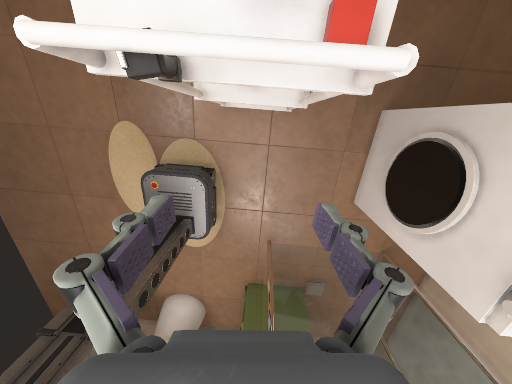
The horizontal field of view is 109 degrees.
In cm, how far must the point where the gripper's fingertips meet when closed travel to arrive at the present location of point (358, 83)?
24.4

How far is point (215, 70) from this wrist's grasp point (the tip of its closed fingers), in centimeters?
23.0

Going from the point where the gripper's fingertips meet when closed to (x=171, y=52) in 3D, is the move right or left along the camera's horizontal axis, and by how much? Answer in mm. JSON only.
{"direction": "left", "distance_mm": 78}

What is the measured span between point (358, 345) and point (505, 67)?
1.78 m

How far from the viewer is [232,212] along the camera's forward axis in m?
1.42

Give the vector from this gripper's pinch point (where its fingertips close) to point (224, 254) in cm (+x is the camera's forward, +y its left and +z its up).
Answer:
(144.2, 26.6, -52.9)

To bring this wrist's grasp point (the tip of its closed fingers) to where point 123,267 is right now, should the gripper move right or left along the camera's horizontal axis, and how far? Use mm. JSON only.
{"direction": "left", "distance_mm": 52}

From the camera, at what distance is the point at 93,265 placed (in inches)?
2.88

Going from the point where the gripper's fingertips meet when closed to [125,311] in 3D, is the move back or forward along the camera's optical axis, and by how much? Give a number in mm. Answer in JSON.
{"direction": "back", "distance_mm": 79}

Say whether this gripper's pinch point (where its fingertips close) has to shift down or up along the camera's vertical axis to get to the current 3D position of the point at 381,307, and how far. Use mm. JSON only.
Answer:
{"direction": "down", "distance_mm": 31}

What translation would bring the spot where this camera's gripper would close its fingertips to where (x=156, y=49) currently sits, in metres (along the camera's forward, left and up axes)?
(0.042, 0.091, 0.156)

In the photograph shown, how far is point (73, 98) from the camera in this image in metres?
1.16

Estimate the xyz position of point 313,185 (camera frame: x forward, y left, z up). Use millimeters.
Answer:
(1304, -412, 47)

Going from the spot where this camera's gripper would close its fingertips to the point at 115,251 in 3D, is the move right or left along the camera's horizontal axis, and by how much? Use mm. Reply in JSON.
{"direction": "left", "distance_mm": 56}

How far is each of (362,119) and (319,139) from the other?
0.902 ft

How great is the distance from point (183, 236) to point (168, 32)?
101.7cm

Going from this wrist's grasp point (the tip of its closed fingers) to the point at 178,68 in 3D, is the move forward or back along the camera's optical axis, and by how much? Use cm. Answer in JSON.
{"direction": "forward", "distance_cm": 10.9}

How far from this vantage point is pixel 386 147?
103.4cm

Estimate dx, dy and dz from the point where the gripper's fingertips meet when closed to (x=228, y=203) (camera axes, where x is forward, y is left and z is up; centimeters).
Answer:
(125.2, 20.3, -7.3)

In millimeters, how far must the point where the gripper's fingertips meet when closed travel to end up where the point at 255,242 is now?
1437
